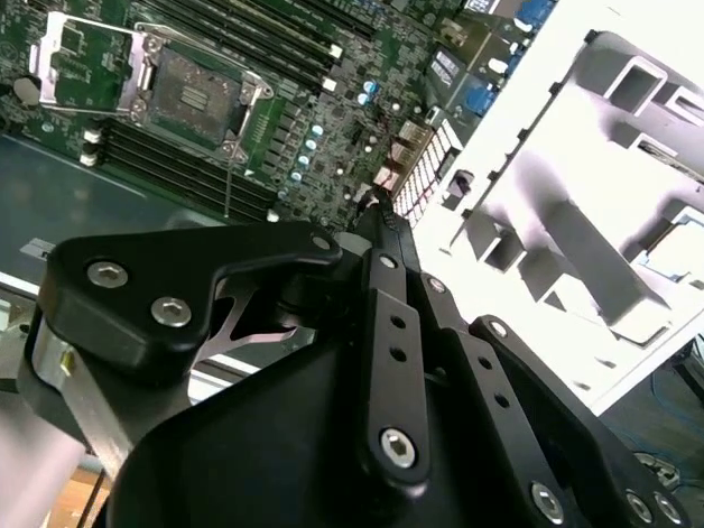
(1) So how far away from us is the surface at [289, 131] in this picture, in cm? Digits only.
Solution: 33.8
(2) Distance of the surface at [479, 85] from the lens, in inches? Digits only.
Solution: 8.3
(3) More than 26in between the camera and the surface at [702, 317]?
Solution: No.
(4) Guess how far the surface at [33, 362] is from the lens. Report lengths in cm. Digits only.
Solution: 8.4
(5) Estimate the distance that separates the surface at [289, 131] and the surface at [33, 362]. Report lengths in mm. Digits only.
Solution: 281
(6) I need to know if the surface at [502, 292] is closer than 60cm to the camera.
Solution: Yes.
